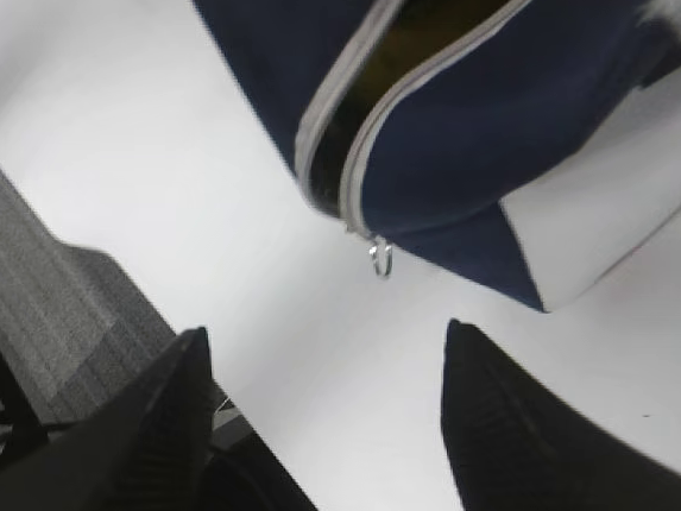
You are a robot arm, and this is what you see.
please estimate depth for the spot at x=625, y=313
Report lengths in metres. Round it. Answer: I'd say 0.30 m.
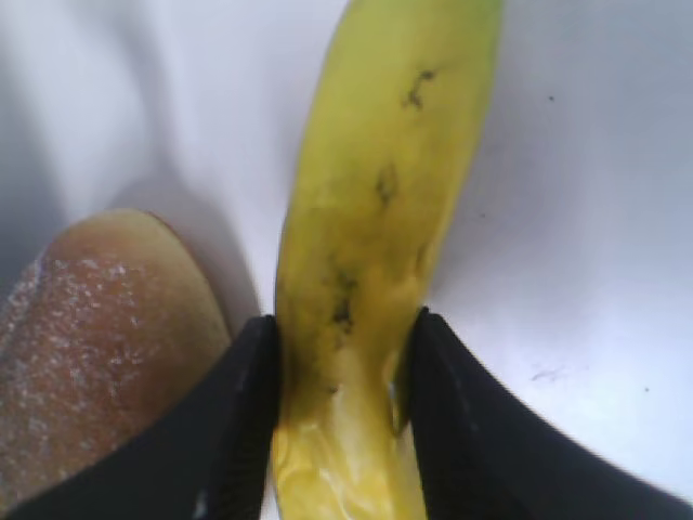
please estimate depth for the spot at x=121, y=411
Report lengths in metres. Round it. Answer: I'd say 0.12 m.
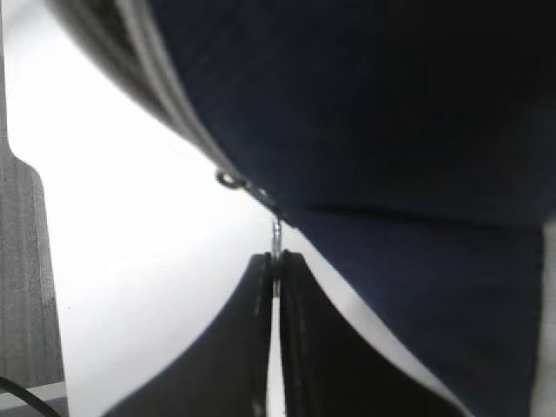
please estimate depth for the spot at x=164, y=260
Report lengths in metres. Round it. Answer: I'd say 0.23 m.
